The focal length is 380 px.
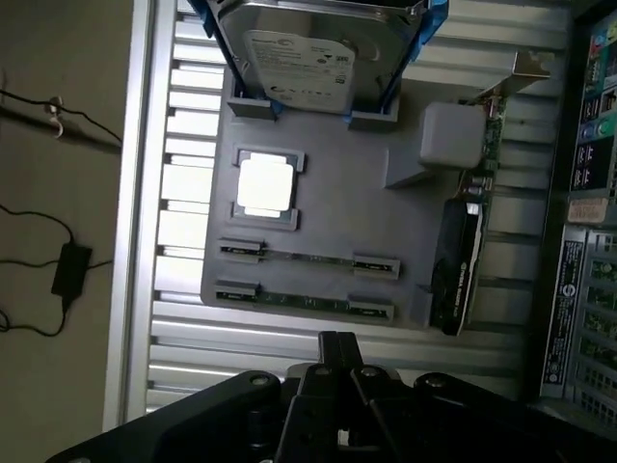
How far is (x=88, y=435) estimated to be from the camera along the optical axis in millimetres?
1247

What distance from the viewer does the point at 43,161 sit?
1.193 metres

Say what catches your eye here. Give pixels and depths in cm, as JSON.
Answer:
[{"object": "taller card", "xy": [461, 265], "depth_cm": 24.5}, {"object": "grey tray", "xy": [337, 206], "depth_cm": 31.7}, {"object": "hard drive", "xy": [308, 58], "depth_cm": 21.5}, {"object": "processor", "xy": [265, 185], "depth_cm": 30.4}, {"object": "ram", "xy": [306, 301], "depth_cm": 31.7}, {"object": "slatted desk", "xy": [182, 338], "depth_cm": 33.6}]

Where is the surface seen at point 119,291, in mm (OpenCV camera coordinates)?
(-165, 49, 331)

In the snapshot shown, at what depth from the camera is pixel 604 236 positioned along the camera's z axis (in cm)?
28.4

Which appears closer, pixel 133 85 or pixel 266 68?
pixel 266 68

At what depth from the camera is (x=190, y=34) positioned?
323 millimetres

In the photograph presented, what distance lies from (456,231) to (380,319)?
96 millimetres

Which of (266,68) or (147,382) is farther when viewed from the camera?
(147,382)

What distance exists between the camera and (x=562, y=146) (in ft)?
0.986

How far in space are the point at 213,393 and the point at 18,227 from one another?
56.57 inches

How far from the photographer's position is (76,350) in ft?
4.035

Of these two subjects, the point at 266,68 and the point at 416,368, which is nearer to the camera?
the point at 266,68

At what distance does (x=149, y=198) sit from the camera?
12.96 inches

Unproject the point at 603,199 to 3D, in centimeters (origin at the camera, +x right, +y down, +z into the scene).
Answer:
(21.0, -2.6, 26.6)

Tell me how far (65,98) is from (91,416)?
3.382 ft

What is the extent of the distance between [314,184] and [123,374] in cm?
23.9

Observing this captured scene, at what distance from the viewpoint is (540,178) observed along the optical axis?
1.061ft
